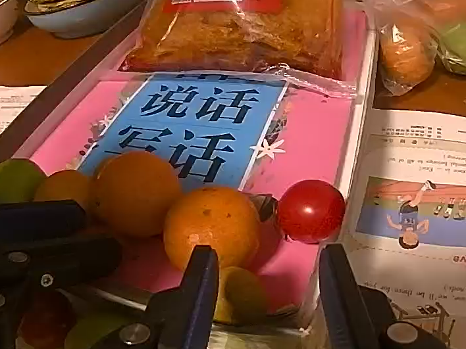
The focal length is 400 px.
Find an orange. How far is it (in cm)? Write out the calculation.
Position in the image: (212, 215)
Edge pixels: (163, 228), (259, 225)
Span in pixels = √((259 - 163)² + (228 - 225)²) = 96 px
True span ≈ 4.1 cm
Distance = focal length · true span / span in pixels = 400 · 4.1 / 96 = 17.1 cm
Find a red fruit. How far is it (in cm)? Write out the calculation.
Position in the image: (310, 209)
Edge pixels: (277, 211), (344, 211)
Span in pixels = 344 - 277 = 67 px
True span ≈ 2.9 cm
Distance = focal length · true span / span in pixels = 400 · 2.9 / 67 = 17.3 cm
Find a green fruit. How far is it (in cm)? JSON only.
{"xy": [14, 180], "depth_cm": 18.5}
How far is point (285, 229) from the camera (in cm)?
17.7
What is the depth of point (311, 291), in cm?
15.8
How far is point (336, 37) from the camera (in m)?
0.28
